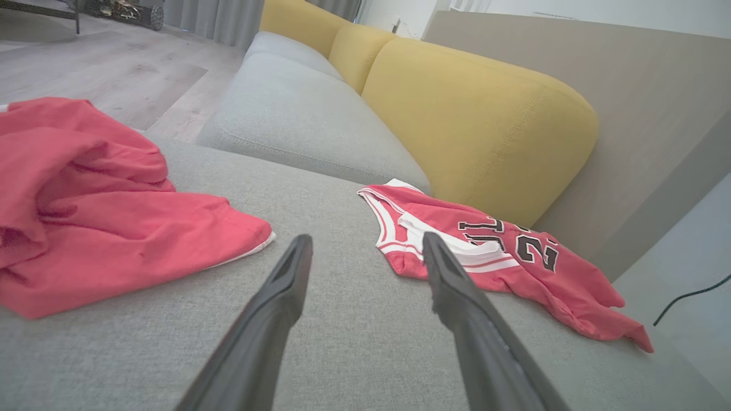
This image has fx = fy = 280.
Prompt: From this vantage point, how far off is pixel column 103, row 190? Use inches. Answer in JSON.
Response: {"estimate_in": 7.8}

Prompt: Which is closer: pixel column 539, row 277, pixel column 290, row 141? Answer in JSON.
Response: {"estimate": "pixel column 539, row 277"}

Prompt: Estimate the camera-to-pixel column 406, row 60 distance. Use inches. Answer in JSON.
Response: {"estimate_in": 44.7}

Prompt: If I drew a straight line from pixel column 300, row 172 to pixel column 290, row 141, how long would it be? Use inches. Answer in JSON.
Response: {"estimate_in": 6.9}

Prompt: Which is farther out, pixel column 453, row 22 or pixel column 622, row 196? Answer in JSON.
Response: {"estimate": "pixel column 453, row 22"}

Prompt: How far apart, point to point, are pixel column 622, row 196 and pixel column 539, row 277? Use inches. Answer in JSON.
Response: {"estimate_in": 20.5}

